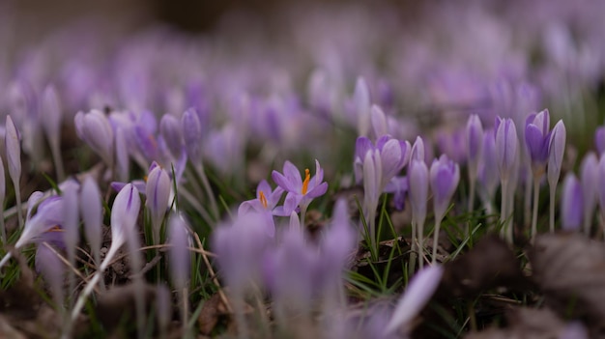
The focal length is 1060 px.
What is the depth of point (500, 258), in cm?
65.5
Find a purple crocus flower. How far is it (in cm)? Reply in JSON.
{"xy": [442, 191], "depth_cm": 70.1}
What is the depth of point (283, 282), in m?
0.59
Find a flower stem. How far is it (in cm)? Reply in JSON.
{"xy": [535, 208], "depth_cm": 73.7}
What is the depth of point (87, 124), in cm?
79.6
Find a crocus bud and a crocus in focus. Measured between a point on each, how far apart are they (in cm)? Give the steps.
Crocus bud: at (92, 215), depth: about 64.5 cm
Crocus in focus: at (555, 164), depth: about 73.2 cm
Gap across the image: about 30.4 cm
Depth gap = 73.2 - 64.5 = 8.7 cm
Total distance = sqrt(gap across the image^2 + depth gap^2) = sqrt(30.4^2 + 8.7^2) = 31.6 cm
